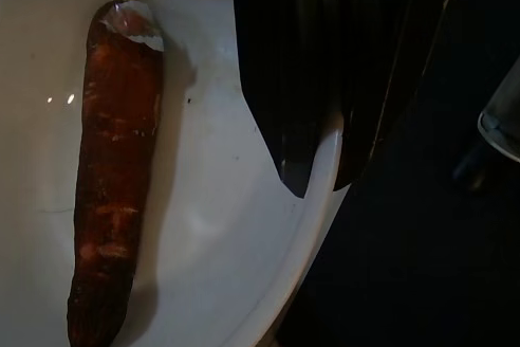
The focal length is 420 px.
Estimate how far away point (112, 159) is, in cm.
14.0
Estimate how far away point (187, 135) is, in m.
0.147
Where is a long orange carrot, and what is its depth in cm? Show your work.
Position in the image: (108, 187)
Opposite edges: (77, 179), (149, 184)
Apparent span = √((149 − 77)² + (184 − 179)²) = 72 px
Physical span ≈ 2.4 cm
Distance = focal length × physical span / apparent span = 420 × 2.4 / 72 = 14.0 cm
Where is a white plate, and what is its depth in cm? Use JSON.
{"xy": [18, 231], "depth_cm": 15.3}
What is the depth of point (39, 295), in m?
0.144
